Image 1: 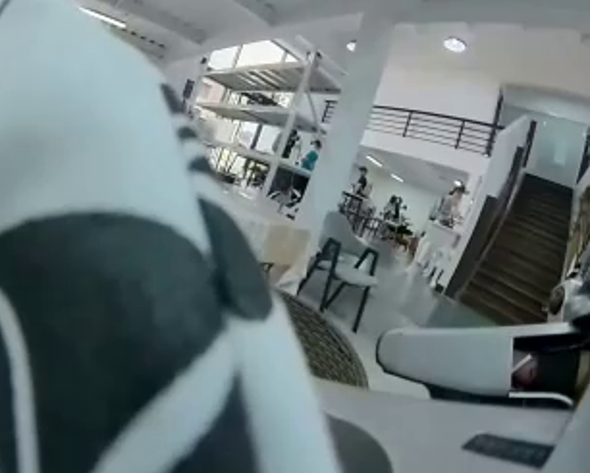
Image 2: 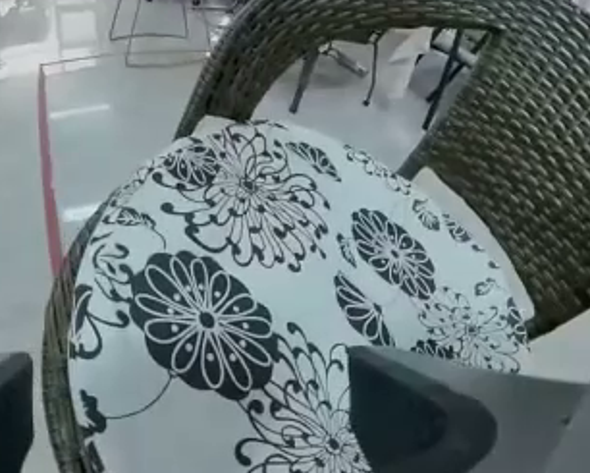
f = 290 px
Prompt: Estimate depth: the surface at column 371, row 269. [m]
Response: ~0.28 meters

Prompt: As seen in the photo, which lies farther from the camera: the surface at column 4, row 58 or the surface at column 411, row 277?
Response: the surface at column 4, row 58

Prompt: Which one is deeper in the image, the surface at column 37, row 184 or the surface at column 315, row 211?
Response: the surface at column 37, row 184

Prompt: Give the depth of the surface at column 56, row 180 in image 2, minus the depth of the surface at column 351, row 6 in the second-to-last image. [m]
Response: -1.93 meters

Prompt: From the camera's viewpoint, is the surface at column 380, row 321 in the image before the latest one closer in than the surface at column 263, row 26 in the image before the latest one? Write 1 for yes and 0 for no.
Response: 1

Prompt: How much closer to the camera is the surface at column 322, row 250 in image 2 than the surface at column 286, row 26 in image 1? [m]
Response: 2.83 meters

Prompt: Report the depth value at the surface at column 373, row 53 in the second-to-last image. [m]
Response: ~2.37 meters

